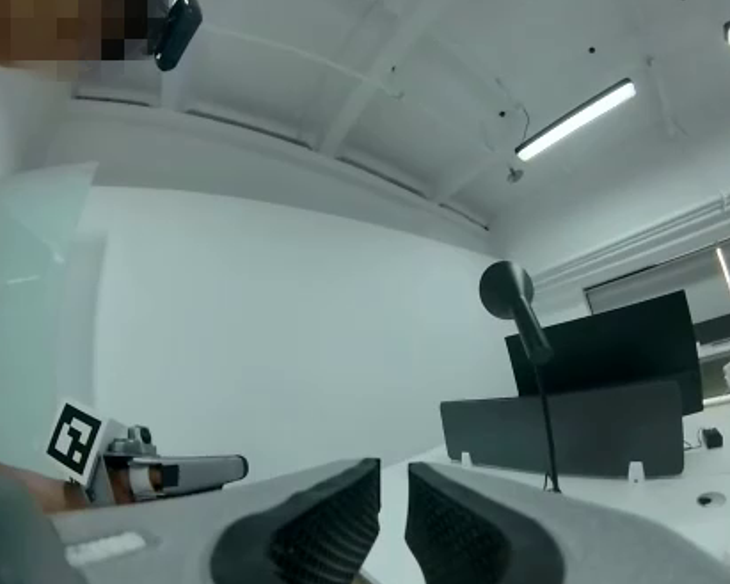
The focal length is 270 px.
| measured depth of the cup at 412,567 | Not in view. |
